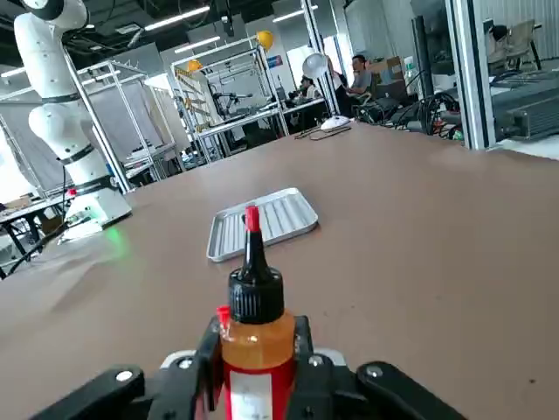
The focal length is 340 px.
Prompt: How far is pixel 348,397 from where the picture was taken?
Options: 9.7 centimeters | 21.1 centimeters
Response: 9.7 centimeters

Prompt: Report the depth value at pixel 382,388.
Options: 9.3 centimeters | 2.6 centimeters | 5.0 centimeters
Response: 9.3 centimeters

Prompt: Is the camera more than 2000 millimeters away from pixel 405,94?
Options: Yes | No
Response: No

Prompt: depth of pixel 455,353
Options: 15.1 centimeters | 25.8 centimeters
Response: 25.8 centimeters

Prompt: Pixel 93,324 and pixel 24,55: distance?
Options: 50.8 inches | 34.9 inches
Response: 34.9 inches

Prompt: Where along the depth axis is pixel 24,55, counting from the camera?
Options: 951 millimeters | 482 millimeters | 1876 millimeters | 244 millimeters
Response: 951 millimeters

